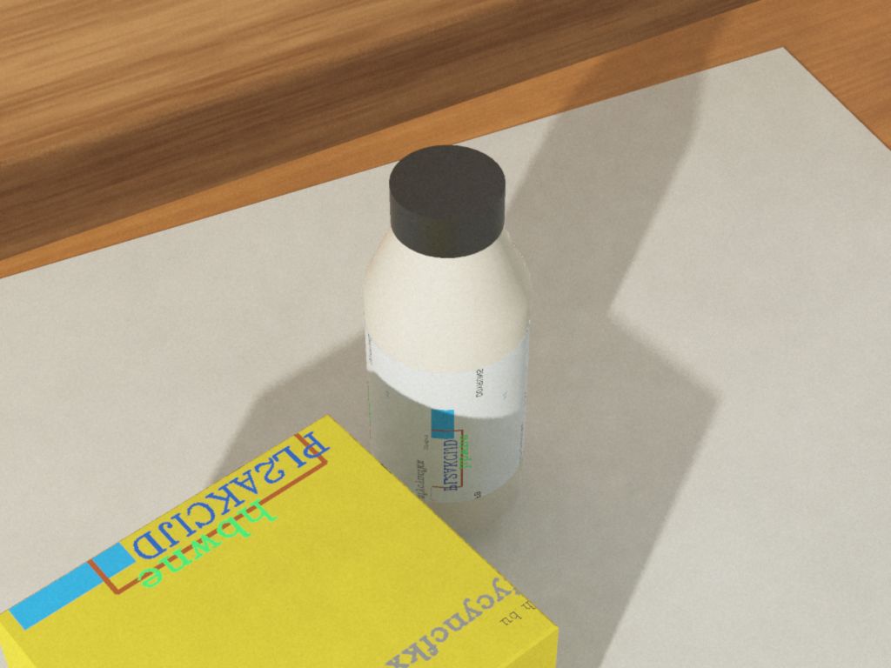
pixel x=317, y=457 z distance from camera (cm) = 42.1
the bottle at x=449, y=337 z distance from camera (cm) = 43.7
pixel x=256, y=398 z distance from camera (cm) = 53.4
